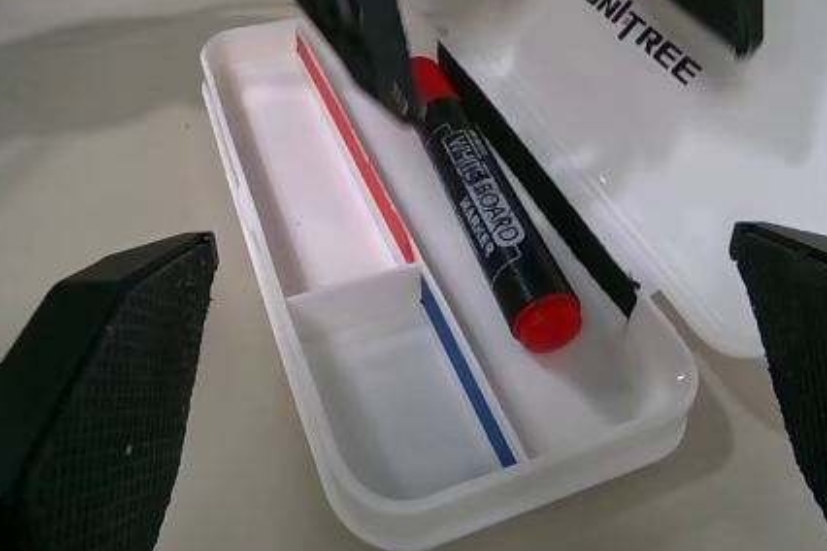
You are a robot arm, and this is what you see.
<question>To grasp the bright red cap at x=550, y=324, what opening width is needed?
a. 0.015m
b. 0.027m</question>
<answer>a</answer>
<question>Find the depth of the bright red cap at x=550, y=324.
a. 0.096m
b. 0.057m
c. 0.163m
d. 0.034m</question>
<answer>c</answer>
